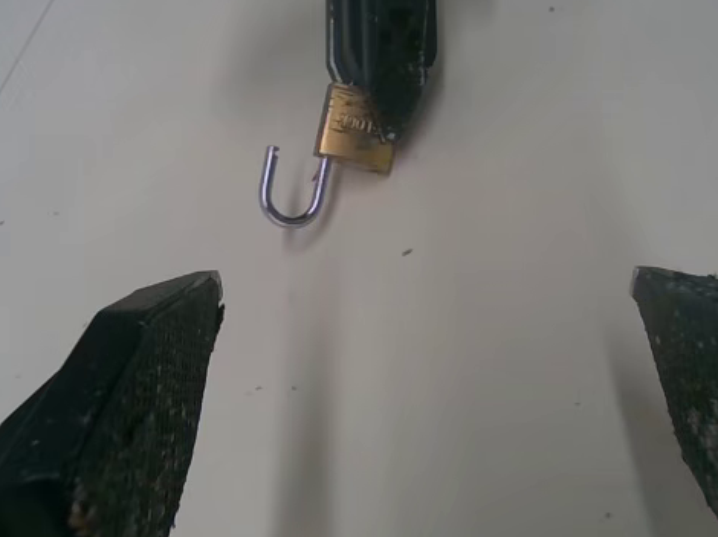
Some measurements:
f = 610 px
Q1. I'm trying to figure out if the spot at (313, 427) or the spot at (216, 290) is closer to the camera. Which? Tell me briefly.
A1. The spot at (216, 290) is in front.

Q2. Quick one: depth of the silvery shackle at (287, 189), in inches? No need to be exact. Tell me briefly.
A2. 8 inches, roughly.

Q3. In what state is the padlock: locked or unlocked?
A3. The padlock is unlocked, with its shackle open.

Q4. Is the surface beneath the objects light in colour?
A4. Yes, it is pale.

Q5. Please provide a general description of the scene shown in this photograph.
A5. A small brass padlock with a silvery shackle is seen against a pale, smooth surface marked with a few dark specks. A dark, glossy object overlaps the body of the padlock at the top of the view. Dark, rough-textured gripper fingers are visible at the left and right edges.

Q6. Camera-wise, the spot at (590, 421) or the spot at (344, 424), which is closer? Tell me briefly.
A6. The spot at (590, 421) is in front.

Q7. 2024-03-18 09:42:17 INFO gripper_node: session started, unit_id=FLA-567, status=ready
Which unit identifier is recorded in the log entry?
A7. The recorded unit identifier is FLA-567.

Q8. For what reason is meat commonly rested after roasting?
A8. Resting allows the juices to redistribute, so that less liquid is lost when the meat is carved.

